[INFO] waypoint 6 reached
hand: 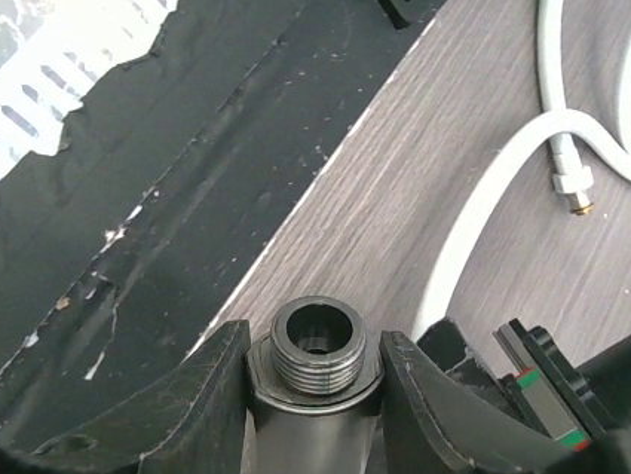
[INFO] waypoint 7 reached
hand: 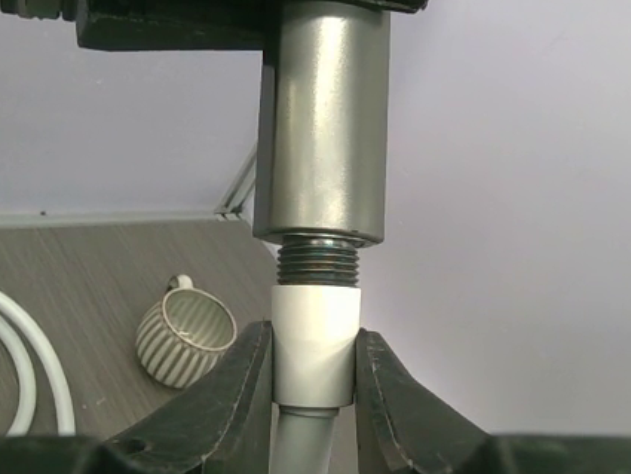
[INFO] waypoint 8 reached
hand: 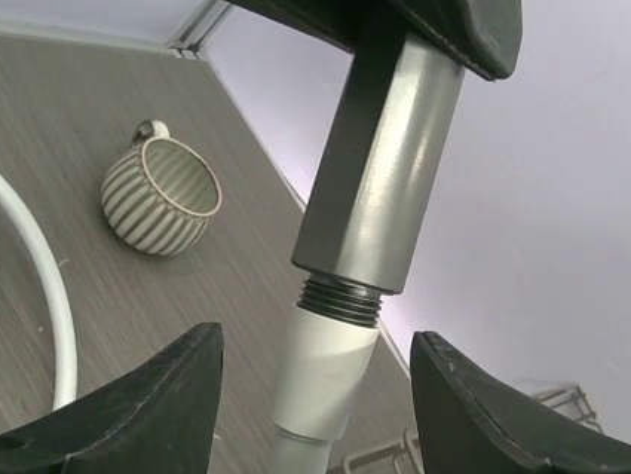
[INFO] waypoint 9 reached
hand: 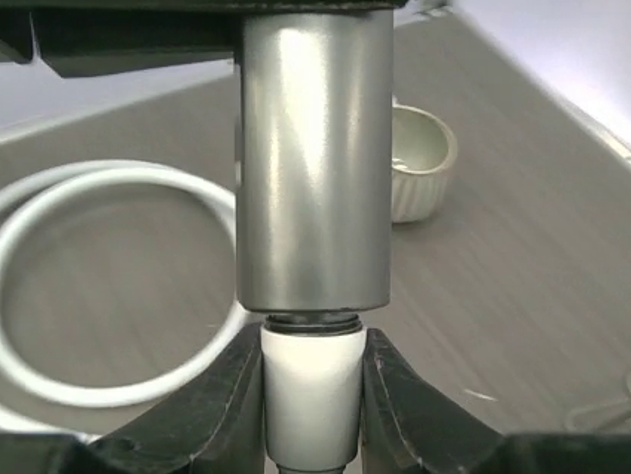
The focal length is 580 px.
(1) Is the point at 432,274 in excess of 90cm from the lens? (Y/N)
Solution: N
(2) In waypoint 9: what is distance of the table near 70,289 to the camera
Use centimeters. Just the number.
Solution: 46.8
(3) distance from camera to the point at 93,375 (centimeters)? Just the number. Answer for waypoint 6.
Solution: 23.5
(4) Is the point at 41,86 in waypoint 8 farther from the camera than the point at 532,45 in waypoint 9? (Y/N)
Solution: N
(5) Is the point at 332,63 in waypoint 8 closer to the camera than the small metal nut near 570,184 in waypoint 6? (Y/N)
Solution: N
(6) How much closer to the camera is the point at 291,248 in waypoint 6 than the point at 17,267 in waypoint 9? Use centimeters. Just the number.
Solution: 18.6
